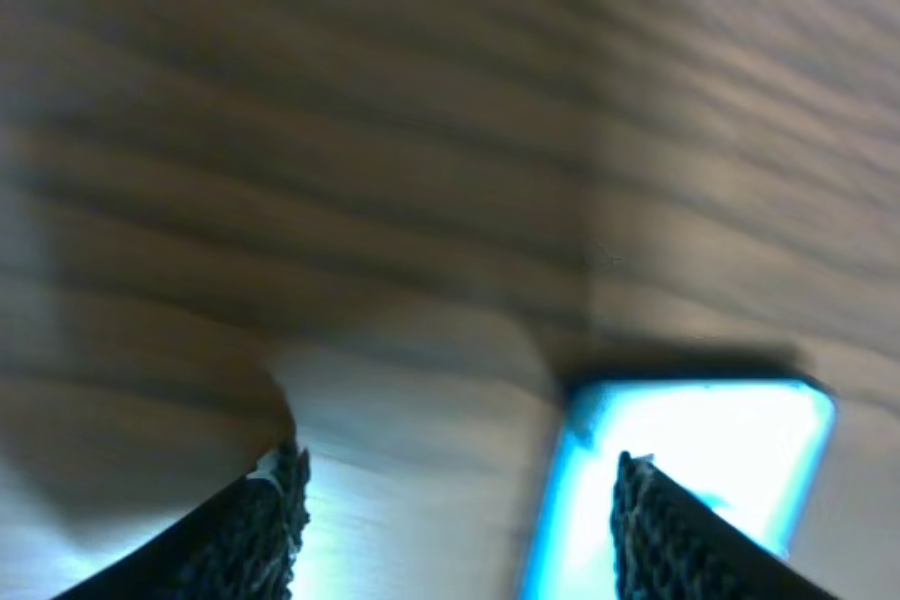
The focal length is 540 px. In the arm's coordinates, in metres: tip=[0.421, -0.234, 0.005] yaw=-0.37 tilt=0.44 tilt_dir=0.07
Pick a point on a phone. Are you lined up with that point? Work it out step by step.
Phone: at (732, 430)
Where the gripper would land: (432, 458)
Offset right in the picture ≈ 0.072 m
Offset up in the picture ≈ -0.005 m (measured parallel to the ground, though from here the point appears above the landing spot)
Picture right, in the arm's axes = (cos(yaw), sin(yaw)) = (cos(-0.37), sin(-0.37)) = (0.932, -0.362)
Picture up, in the arm's axes = (-sin(yaw), cos(yaw)) = (0.362, 0.932)
Move = offset right * picture right + offset up * picture up = 0.072 * (0.932, -0.362) + (-0.005) * (0.362, 0.932) = (0.065, -0.031) m
Target = tip + move = (0.421, -0.234) + (0.065, -0.031) = (0.486, -0.265) m
Length of the move = sqrt(0.065^2 + (-0.031)^2) = 0.072 m
Lined up (within 0.02 m)? 0.072 >= 0.02, so no
